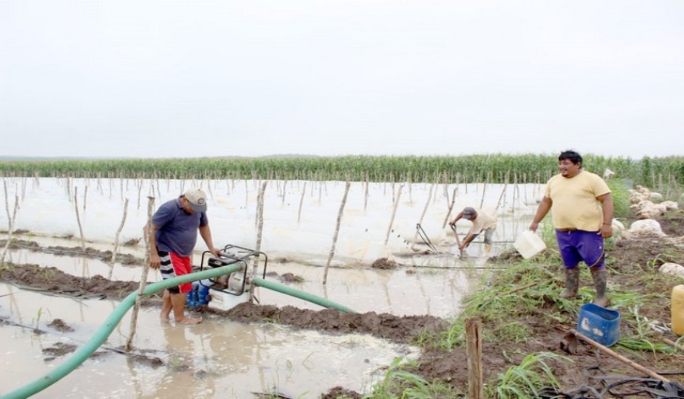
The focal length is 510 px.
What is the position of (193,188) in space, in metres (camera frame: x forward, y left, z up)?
(4.71, 1.37, 0.10)

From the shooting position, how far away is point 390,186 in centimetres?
1892

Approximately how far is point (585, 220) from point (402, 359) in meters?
1.93

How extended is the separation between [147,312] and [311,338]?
198cm

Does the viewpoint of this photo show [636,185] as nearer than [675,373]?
No

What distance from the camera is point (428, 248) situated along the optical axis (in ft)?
29.3

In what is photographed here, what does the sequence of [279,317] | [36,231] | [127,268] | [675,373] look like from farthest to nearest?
[36,231] > [127,268] > [279,317] > [675,373]

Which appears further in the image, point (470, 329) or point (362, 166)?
point (362, 166)

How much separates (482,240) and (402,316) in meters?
4.63

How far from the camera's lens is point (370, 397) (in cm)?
307

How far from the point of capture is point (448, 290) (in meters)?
6.42

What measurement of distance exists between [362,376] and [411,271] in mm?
3627

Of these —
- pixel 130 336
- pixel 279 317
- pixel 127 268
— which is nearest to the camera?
pixel 130 336

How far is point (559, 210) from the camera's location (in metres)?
4.45

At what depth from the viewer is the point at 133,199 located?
14867 millimetres

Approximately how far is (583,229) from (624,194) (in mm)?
8645

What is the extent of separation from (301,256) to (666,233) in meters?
6.69

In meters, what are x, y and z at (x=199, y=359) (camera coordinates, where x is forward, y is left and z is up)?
(4.22, 1.17, -1.32)

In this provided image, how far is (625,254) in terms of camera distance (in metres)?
6.87

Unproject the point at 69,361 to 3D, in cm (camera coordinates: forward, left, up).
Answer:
(322, 171, -102)

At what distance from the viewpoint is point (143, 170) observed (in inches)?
1224

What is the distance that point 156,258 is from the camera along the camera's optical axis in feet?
15.0

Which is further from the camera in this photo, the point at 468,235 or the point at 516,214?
the point at 516,214
